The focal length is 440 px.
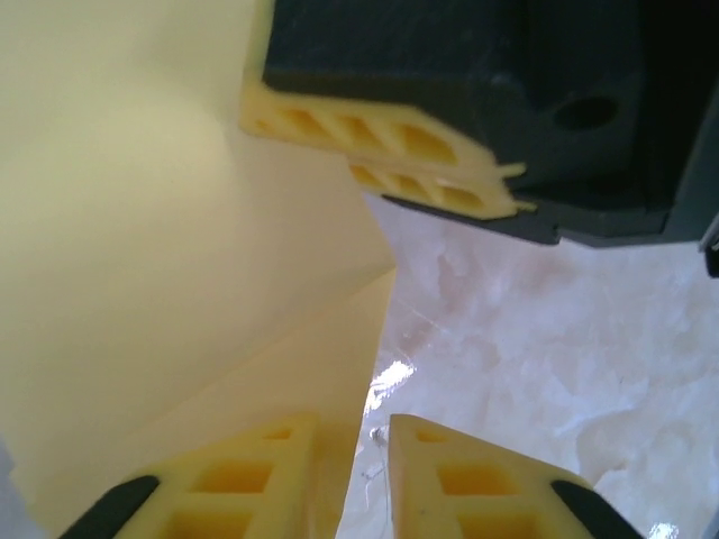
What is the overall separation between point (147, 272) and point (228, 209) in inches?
1.02

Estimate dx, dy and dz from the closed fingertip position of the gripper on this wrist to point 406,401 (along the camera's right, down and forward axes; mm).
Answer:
(17, 7, 49)

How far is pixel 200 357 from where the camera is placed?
115 mm

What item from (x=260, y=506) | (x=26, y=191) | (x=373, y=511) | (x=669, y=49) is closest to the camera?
(x=669, y=49)

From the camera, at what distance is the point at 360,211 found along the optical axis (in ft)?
0.45

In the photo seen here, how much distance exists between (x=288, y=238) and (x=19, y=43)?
0.08 m

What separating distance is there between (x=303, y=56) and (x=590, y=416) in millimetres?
182

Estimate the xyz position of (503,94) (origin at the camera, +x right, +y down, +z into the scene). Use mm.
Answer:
(13, -16, 39)

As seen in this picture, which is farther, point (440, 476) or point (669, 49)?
point (440, 476)

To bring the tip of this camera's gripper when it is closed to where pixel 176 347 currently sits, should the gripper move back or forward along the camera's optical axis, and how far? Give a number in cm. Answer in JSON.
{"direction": "forward", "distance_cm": 1.9}

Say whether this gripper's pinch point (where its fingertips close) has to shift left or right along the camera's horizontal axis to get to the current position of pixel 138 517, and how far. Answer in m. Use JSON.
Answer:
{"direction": "left", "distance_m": 0.028}

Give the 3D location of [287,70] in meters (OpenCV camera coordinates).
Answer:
(-0.007, -0.021, 0.046)

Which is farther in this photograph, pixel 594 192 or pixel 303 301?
pixel 303 301

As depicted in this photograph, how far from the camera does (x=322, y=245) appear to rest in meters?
0.13

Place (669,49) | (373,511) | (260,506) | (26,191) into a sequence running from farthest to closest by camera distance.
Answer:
(373,511) → (26,191) → (260,506) → (669,49)

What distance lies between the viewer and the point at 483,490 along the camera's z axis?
72 millimetres

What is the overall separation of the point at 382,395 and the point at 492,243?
6.7 centimetres

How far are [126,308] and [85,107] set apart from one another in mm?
50

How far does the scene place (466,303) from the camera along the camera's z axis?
0.501 ft

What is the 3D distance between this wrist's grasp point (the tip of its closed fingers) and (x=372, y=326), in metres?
0.05

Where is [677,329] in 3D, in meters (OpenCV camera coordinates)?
(0.147, 0.025, 0.198)

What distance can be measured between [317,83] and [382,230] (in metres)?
0.10

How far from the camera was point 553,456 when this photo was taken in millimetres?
167

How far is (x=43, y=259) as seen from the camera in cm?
10.3

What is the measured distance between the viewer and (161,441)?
0.11m

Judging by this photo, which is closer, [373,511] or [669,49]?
[669,49]

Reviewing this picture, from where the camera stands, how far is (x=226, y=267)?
0.385 ft
